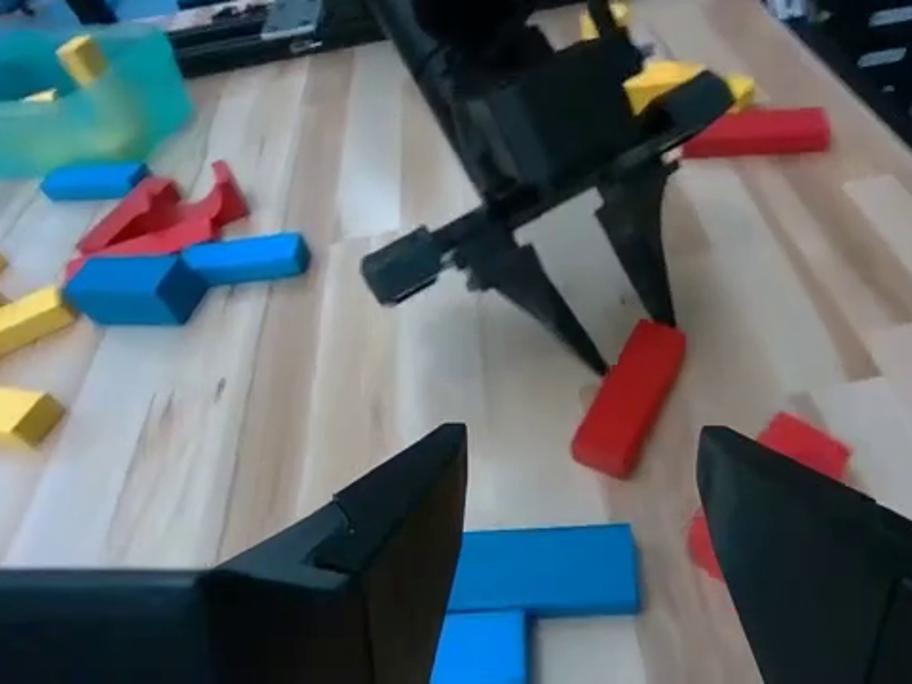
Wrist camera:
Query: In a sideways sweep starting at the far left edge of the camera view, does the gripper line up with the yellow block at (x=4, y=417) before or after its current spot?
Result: before
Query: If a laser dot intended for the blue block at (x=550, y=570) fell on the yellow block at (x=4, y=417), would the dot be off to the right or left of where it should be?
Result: left
